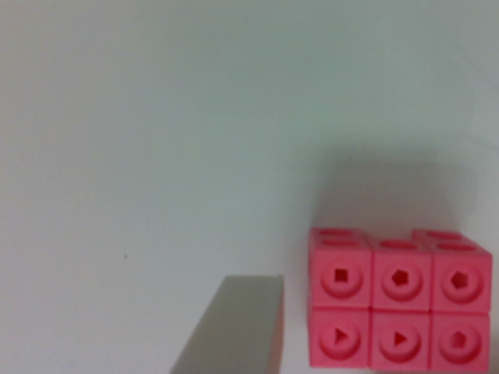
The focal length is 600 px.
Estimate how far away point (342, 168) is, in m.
0.22
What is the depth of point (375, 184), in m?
0.22
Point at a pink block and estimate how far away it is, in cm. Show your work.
Pixel: (460, 336)
Opposite edges: (431, 342), (488, 342)
Span in pixels = 488 - 431 = 57 px
Physical span ≈ 1.8 cm
Distance from the camera = focal length * physical span / span in pixels = 600 * 1.8 / 57 = 18.9 cm
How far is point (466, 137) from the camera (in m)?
0.22
